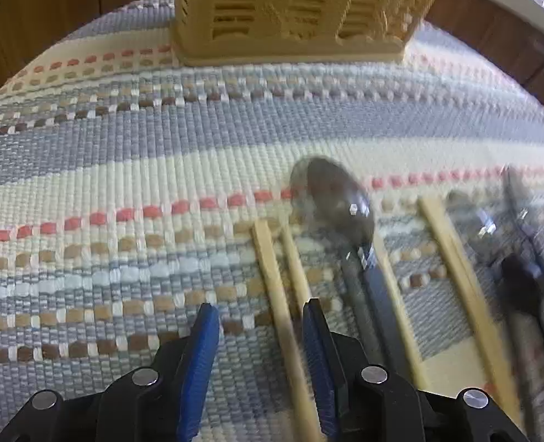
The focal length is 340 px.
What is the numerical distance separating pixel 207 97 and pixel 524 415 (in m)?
0.264

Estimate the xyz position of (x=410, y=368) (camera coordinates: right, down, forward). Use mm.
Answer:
(63, 66, 133)

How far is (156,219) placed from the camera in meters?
0.145

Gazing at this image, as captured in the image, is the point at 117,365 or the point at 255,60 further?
the point at 255,60

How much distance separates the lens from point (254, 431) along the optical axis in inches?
4.43

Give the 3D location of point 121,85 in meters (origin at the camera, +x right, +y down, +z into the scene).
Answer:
(-0.089, -0.082, 0.178)

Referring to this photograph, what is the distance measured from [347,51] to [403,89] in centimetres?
5.1

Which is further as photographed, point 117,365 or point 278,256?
point 278,256

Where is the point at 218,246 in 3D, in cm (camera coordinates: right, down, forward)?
(-2.3, 1.1, 14.5)

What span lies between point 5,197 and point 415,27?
0.299m

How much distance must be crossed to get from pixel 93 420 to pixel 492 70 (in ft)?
1.456

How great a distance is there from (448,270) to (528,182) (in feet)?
0.471

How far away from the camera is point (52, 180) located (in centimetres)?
14.3

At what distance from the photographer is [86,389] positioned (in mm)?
106

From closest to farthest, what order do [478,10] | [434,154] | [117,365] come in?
[117,365], [434,154], [478,10]

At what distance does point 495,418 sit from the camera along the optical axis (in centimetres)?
5.6

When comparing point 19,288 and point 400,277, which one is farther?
point 400,277

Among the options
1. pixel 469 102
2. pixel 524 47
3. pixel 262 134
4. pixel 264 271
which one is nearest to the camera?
pixel 264 271

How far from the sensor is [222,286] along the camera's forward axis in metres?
0.138

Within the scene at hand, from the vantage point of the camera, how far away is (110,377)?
0.111m

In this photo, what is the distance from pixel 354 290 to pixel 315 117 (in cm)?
10.5

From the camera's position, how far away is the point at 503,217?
0.194 metres

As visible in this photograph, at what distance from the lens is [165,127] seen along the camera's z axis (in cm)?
16.9
